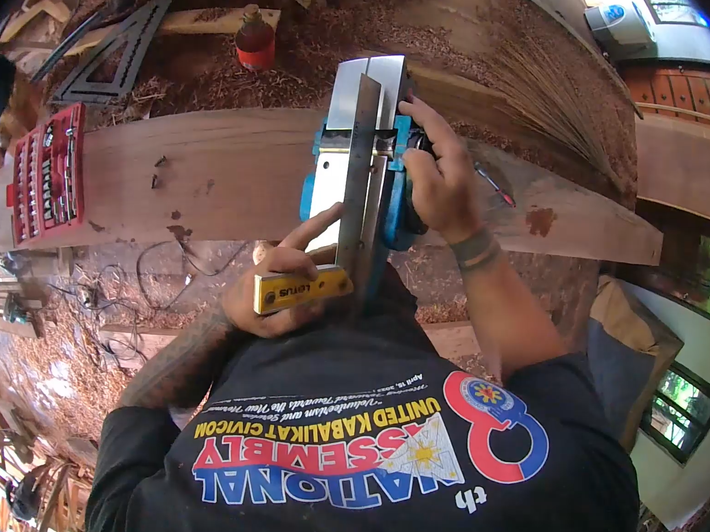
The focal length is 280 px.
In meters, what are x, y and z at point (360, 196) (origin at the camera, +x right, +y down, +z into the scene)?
(0.006, -0.080, 0.318)

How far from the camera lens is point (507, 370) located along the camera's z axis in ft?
1.047

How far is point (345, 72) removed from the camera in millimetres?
319

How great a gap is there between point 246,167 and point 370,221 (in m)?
0.235

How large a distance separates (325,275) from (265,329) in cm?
8.8

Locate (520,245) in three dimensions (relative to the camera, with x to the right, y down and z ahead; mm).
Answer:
(398, -51, 596)

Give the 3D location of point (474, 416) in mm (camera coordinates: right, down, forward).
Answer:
(90, 112, 176)

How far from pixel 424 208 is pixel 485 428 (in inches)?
8.26

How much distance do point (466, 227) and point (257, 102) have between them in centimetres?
45.3

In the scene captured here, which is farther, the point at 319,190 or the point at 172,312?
the point at 172,312

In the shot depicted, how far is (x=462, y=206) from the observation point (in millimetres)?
270

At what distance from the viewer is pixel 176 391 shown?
11.05 inches

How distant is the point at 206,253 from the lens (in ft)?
4.159

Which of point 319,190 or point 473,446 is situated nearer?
point 473,446

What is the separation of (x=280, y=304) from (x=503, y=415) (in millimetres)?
220

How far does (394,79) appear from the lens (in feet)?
0.934

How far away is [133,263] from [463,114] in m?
1.598

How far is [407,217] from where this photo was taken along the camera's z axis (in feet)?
1.101

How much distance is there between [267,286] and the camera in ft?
0.802

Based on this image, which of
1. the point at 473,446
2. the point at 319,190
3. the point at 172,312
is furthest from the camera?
the point at 172,312

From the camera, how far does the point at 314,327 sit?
0.970 ft

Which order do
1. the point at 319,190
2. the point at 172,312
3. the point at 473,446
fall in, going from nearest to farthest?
the point at 473,446 → the point at 319,190 → the point at 172,312
